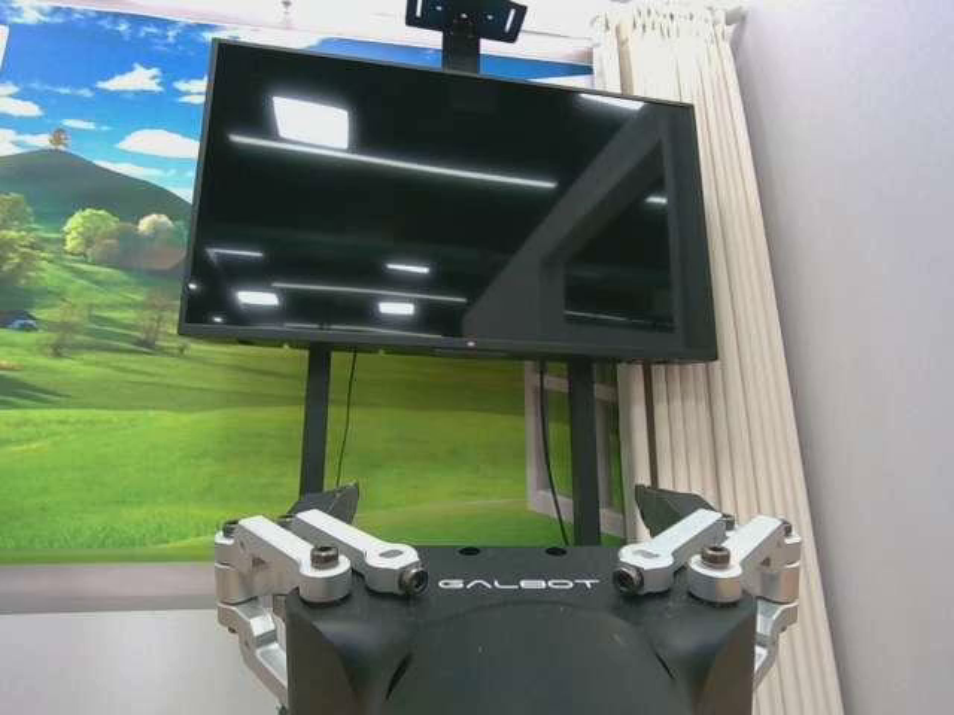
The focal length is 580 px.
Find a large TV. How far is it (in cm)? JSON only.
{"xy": [392, 207], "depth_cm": 103.8}
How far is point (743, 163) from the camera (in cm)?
132.8
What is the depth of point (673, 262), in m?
1.120
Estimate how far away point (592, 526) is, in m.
1.098
